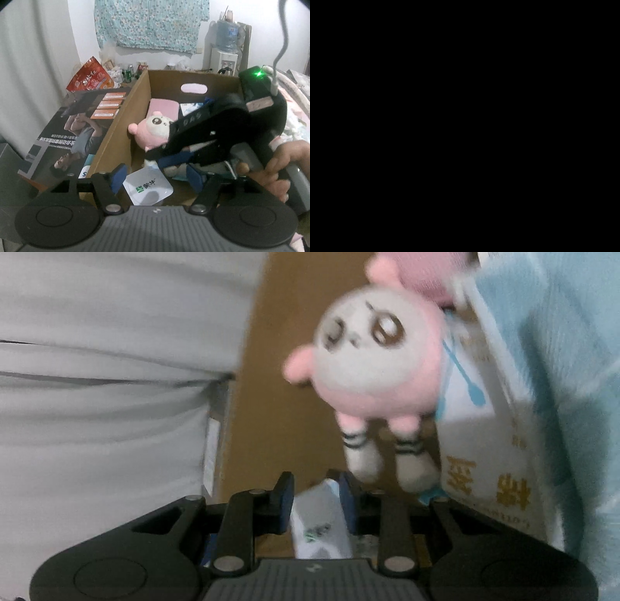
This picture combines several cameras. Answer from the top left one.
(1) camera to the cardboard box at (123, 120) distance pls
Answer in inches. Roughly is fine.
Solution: Roughly 10 inches.
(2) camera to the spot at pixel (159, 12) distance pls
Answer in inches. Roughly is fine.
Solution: Roughly 49 inches.
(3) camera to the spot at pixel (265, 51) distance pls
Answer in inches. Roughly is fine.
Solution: Roughly 54 inches.
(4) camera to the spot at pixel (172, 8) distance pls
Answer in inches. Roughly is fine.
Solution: Roughly 47 inches.
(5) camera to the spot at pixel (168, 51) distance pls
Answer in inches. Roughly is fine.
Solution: Roughly 63 inches.
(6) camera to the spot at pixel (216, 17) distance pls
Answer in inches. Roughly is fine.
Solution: Roughly 48 inches.
